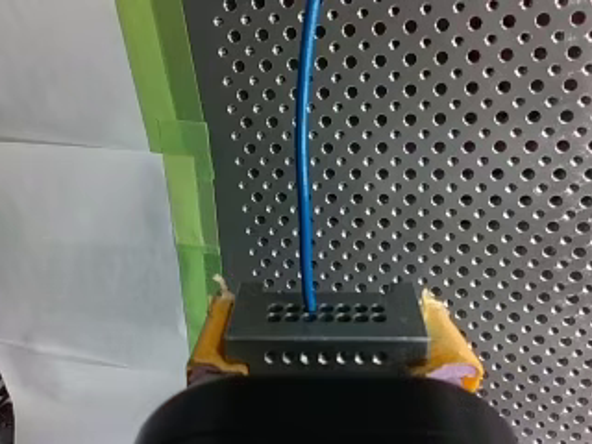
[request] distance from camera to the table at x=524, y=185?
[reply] It's roughly 38.7 cm from the lens.
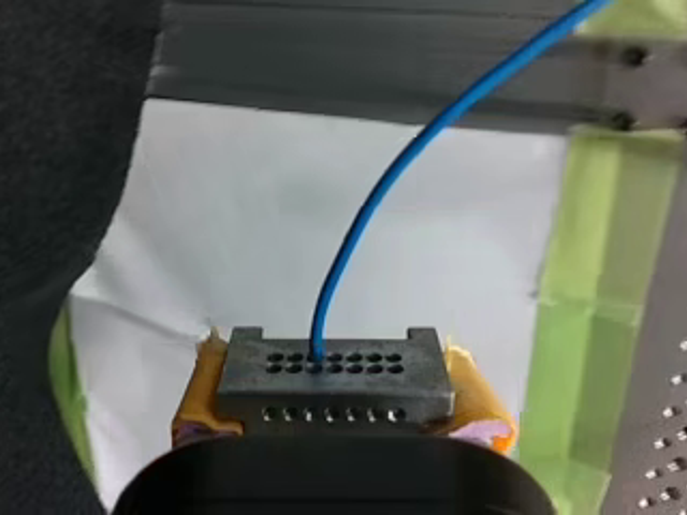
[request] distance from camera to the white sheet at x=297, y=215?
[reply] It's roughly 41.2 cm from the lens.
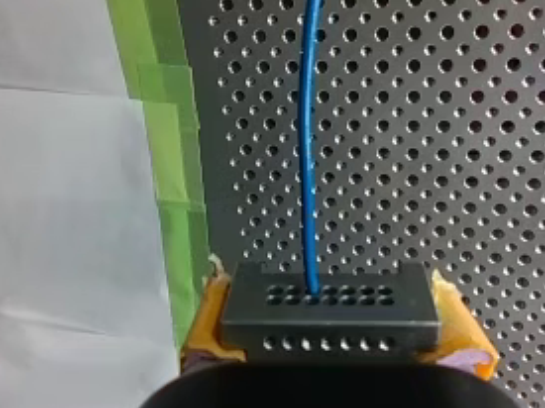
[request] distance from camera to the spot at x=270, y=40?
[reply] It's roughly 39.4 cm from the lens.
